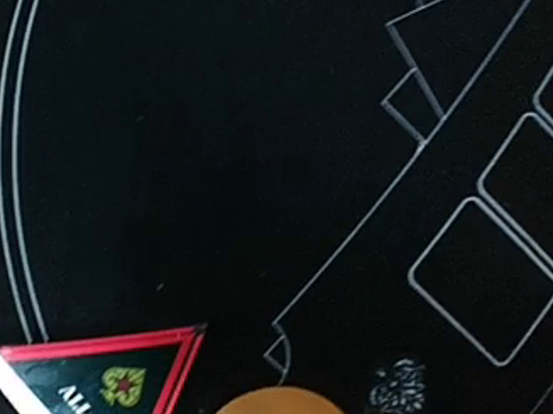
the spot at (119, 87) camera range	16.6 centimetres
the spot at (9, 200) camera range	16.1 centimetres
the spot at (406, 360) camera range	16.8 centimetres
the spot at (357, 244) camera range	16.9 centimetres
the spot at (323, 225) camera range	16.9 centimetres
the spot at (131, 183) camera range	16.5 centimetres
